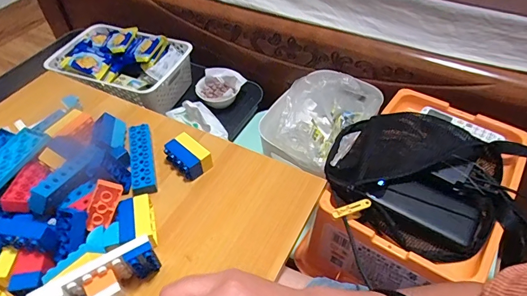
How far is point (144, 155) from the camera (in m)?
0.56
